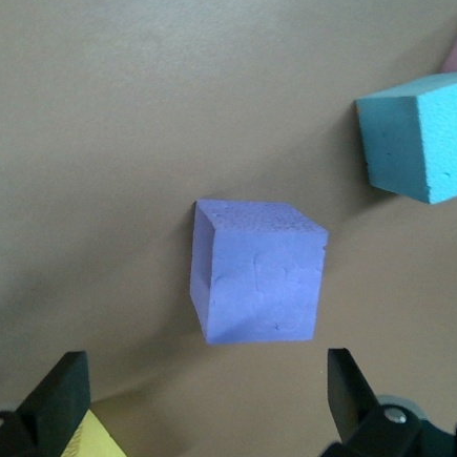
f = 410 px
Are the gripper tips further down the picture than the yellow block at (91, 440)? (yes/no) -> No
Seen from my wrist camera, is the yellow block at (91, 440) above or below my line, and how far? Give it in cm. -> 8.8 down
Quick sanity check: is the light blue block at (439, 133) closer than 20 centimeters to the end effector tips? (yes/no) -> Yes
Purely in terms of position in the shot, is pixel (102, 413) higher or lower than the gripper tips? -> Lower
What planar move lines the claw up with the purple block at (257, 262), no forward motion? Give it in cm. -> 2.2 right; 2.8 up
